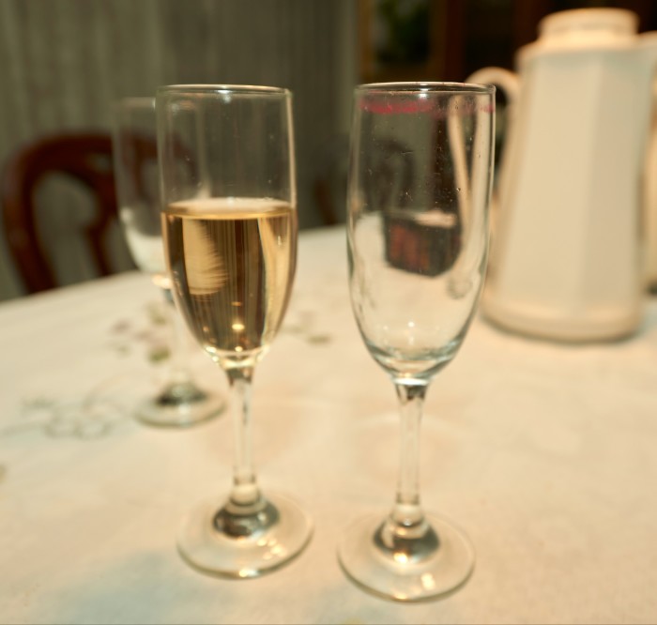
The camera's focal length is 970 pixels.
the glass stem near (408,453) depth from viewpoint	16.1 in
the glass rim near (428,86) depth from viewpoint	13.9 in
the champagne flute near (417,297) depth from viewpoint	14.8 in
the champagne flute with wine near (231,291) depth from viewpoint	16.0 in
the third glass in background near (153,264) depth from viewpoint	21.6 in
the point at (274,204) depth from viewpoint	16.2 in
